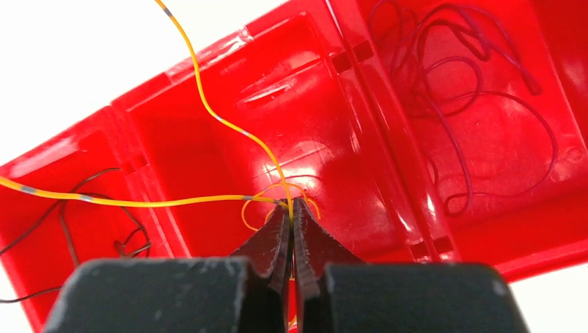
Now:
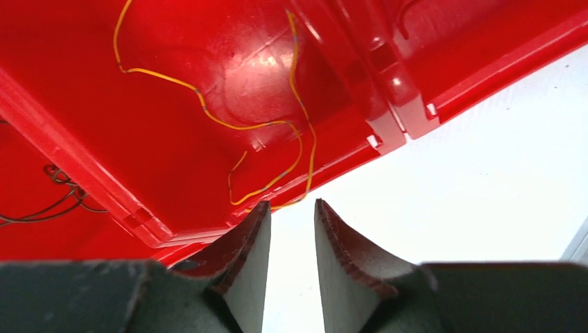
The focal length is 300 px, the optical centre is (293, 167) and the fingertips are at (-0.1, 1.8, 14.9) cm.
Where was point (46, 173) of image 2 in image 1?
[115, 246]
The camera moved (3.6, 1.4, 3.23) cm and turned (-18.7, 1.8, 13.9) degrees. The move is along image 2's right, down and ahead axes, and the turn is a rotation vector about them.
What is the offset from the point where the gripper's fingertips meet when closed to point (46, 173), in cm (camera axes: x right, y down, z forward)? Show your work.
Same point in image 1: (115, 246)
Lens distortion: small
Corrected for the turn = (115, 246) rotated by (18.7, -1.8, -13.9) degrees = (124, 188)
Disparity in x = 124 - 46 = 78 px
Pixels from centre = 124 - 293 = -169 px
Depth = (focal length × move right - pixels from centre × move ahead) / disparity = (300 × 3.6 - (-169) × 3.23) / 78 = (1080 - (-545.87)) / 78 = 1625.87 / 78 = 20.8 cm
Right of the camera = (x - centre x) × depth / focal length = (46 - 293) × 20.8 / 300 = -17.1 cm
Down from the camera = (y - centre y) × depth / focal length = (173 - 167) × 20.8 / 300 = 0.4 cm
From the fingertips = (right, down, depth) - fingertips = (-17.1, 0.4, 20.8) - (-0.1, 1.8, 14.9) = (-17.0, -1.4, 5.9) cm
Between the fingers? no
